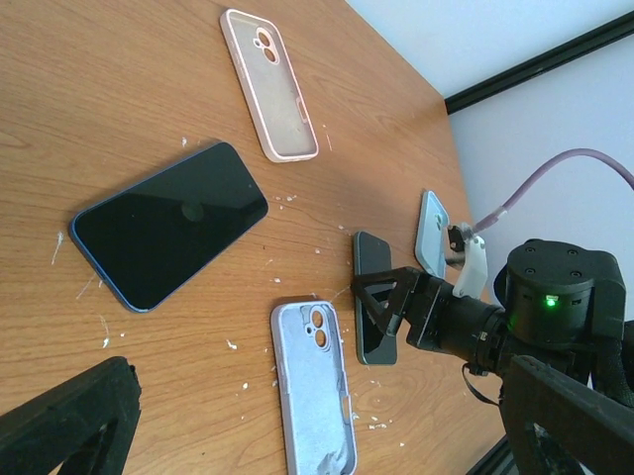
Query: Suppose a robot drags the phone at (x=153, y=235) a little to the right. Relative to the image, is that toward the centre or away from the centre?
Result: Toward the centre
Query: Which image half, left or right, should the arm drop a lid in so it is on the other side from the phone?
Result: Right
